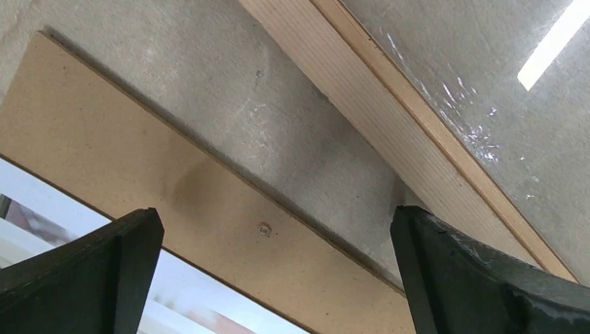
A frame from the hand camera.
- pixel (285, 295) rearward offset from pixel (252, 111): 2.9 cm
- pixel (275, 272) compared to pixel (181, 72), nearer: pixel (181, 72)
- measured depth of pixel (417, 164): 14.6 cm
